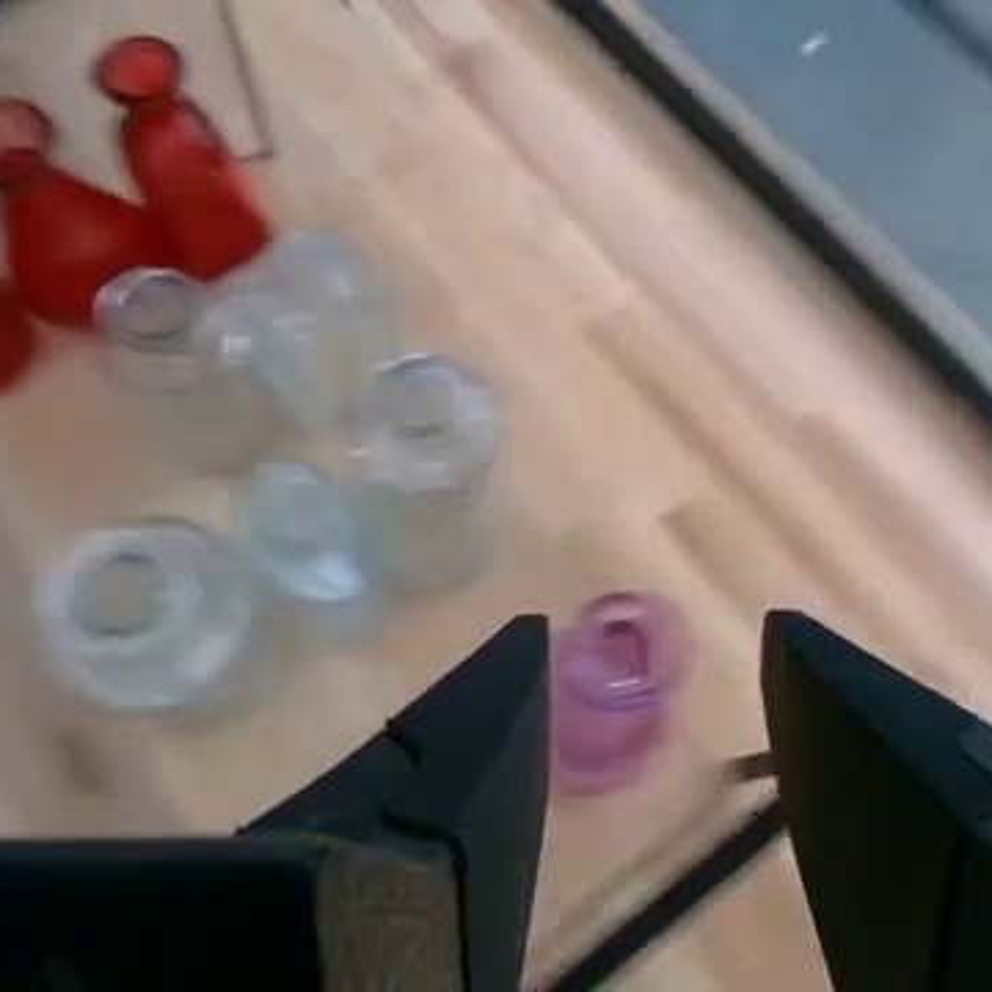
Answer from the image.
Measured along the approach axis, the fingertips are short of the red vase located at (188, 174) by 32.1 cm.
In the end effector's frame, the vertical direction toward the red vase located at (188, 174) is up.
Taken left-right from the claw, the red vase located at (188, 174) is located 18.2 cm to the left.
